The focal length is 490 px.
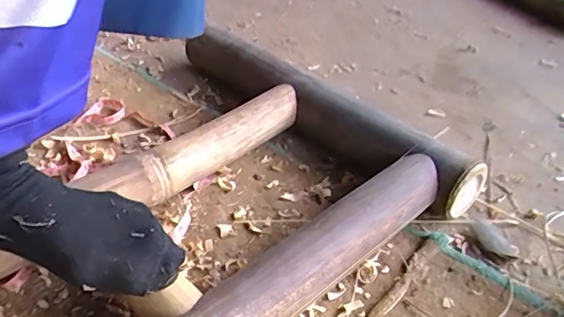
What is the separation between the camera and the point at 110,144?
0.633 m

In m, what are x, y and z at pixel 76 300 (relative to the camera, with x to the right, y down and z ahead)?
(-0.193, 0.133, 0.457)

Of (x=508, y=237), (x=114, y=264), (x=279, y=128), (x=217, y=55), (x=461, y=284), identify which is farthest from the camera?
(x=217, y=55)

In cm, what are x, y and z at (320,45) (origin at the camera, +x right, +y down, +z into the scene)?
(7.1, -20.8, 89.6)

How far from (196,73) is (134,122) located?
0.485ft

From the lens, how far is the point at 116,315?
45.3 centimetres

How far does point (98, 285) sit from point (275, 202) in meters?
0.238

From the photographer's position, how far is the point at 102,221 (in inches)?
16.48

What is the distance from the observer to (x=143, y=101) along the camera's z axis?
717mm

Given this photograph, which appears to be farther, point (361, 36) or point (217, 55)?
point (361, 36)

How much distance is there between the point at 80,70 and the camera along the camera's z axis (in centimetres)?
28.3

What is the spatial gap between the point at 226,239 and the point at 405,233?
0.199 meters

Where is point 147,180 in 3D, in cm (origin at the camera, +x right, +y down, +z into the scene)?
(-14.4, 2.4, 52.2)

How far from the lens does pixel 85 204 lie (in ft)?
1.396

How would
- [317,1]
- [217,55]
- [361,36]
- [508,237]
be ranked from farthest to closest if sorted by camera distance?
[317,1]
[361,36]
[217,55]
[508,237]

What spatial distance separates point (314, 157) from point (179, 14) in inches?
14.21

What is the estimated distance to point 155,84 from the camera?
76.0cm

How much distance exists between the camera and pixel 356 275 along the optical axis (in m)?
0.504

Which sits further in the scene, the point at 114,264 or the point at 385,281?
the point at 385,281

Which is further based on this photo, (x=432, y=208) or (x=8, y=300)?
(x=432, y=208)

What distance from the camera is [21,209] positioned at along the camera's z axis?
1.263ft

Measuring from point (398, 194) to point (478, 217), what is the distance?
0.141 m

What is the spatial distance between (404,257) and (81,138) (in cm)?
42.8
